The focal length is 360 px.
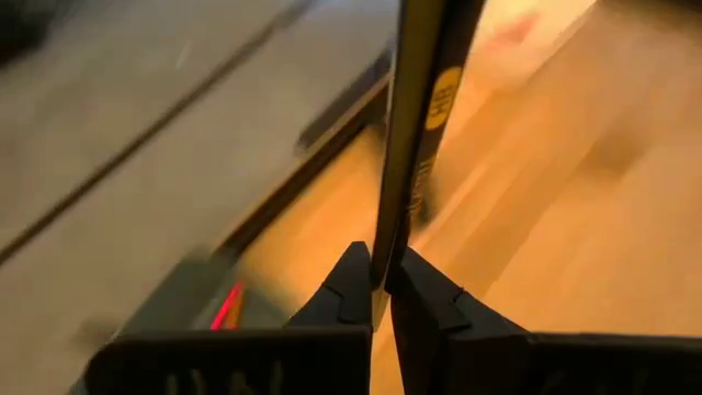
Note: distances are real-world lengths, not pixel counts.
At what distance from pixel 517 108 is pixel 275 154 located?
47.78 inches

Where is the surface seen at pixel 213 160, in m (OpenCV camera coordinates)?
(-0.626, -0.180, 1.573)

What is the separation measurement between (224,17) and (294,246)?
2.05 m

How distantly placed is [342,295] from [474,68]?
0.52m

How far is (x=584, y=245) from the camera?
38.2 cm

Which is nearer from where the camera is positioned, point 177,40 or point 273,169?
point 273,169

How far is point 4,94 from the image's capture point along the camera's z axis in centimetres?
193.7

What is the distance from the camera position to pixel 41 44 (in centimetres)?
209.8

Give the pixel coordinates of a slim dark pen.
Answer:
[422, 121]

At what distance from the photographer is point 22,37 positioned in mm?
2139

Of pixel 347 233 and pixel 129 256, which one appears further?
pixel 129 256

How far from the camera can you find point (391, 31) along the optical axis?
1795mm

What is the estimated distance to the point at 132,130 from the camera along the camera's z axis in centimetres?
171.8

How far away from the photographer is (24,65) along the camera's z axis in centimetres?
202.7

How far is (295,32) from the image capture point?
188.9cm

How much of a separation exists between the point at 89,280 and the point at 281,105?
3.520 ft

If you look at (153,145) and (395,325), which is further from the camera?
(153,145)

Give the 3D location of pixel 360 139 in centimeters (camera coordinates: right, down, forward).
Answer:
(0.8, -8.2, 47.5)
